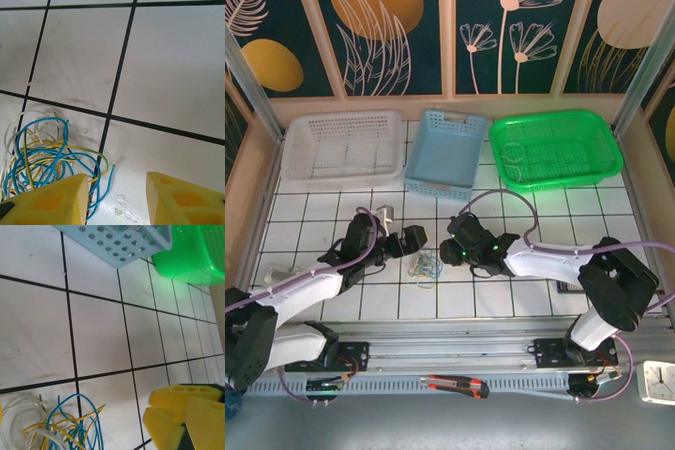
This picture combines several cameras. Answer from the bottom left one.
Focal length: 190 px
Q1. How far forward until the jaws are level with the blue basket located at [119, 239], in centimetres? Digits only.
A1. 18.5

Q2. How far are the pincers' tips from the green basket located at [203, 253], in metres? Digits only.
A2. 0.304

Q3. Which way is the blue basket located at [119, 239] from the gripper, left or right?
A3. right

